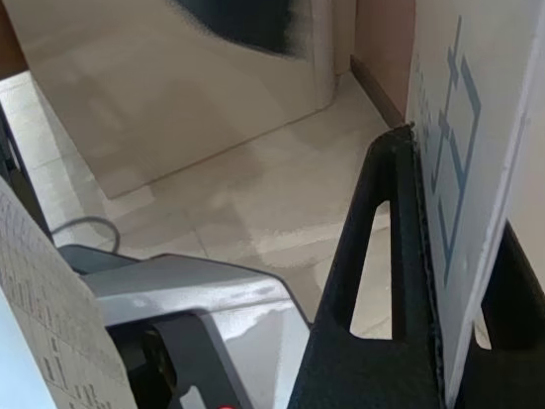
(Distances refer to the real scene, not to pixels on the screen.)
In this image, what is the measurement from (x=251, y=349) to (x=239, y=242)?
391mm

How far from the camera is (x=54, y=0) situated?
0.76m

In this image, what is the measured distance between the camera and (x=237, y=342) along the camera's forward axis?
2.235 feet

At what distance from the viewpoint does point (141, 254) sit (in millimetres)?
1062

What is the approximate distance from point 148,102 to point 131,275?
32.0cm

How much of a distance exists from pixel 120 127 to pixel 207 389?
470mm

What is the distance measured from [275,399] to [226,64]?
1.731ft

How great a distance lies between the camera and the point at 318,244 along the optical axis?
103.1cm

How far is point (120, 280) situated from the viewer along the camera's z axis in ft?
2.41

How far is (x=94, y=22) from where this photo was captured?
2.652ft

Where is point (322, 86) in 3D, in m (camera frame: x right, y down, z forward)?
(0.088, -0.208, 1.105)

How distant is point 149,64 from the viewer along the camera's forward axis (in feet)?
2.96

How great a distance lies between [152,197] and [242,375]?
1.701 ft

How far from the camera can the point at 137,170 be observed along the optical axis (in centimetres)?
107.2

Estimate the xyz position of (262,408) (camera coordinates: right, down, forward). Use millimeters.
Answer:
(-10, 203, 637)

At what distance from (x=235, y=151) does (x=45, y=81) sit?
37.4 centimetres

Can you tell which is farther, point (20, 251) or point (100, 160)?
point (100, 160)

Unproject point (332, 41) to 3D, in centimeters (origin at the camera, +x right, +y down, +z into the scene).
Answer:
(10.0, -27.4, 104.1)

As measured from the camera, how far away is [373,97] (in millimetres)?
1147
